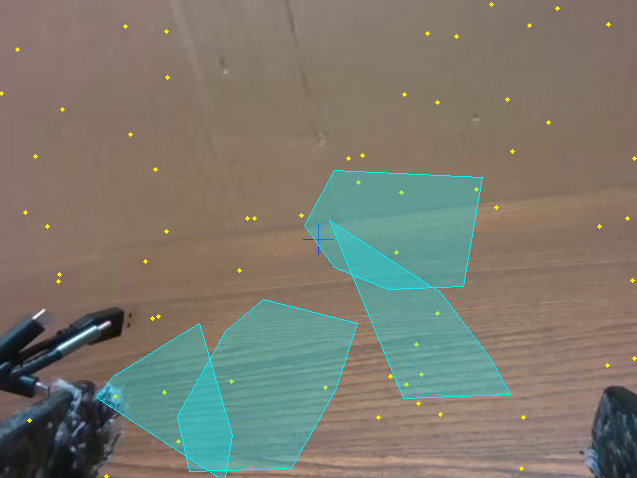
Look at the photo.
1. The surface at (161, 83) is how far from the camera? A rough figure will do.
64 centimeters
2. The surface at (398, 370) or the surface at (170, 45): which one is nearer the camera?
the surface at (398, 370)
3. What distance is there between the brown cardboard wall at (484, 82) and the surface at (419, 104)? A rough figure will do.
8 centimeters
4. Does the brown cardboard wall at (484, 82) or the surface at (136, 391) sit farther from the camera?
the brown cardboard wall at (484, 82)
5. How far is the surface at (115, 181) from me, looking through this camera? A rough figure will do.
73 centimeters
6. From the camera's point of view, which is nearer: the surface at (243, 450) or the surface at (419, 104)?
the surface at (243, 450)
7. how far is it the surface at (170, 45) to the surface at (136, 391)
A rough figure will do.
41 centimeters
